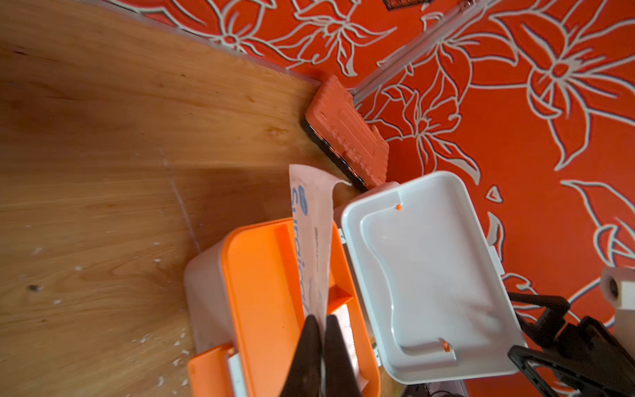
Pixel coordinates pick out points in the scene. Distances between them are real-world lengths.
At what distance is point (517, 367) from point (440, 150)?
1.726 feet

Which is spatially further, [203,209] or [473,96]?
[473,96]

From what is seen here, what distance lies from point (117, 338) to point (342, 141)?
1.510 ft

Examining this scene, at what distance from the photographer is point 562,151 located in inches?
19.36

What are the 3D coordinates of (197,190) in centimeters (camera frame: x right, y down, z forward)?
(-16.8, -1.1, 33.2)

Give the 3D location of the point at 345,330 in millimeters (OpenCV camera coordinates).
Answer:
(35, 152, 290)

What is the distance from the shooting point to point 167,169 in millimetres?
314

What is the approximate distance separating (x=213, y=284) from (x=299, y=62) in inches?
21.14

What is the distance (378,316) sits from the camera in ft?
1.037

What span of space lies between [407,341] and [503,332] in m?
0.110

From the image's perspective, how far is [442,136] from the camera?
649 millimetres

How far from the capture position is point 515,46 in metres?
0.522

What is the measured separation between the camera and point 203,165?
1.149 feet

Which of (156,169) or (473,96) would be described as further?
(473,96)

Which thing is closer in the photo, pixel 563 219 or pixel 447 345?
pixel 447 345

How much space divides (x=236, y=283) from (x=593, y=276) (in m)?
0.721

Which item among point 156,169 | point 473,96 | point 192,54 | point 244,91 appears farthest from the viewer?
point 473,96

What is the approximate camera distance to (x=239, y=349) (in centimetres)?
19.1

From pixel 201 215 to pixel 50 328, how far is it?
0.524ft

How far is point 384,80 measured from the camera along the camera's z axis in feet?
2.426

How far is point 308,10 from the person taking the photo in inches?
18.11

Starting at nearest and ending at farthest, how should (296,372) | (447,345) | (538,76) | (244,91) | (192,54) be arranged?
(296,372)
(447,345)
(192,54)
(244,91)
(538,76)

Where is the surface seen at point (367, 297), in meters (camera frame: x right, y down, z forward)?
(0.067, 0.123, 0.313)
